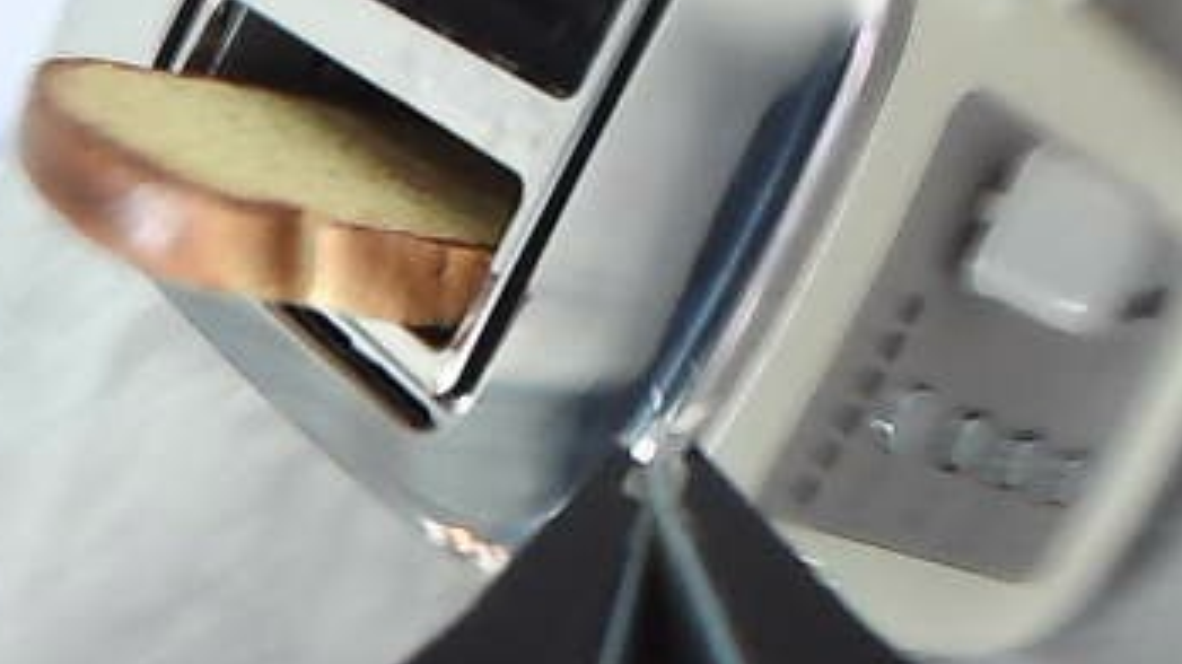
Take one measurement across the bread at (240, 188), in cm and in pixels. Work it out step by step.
True span ≈ 9.9 cm
Edge pixels: (21, 145), (496, 240)
Span in pixels = √((496 − 21)² + (240 − 145)²) = 484 px
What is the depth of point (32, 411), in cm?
73.5
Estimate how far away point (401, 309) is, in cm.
27.8
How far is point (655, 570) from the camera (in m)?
0.112
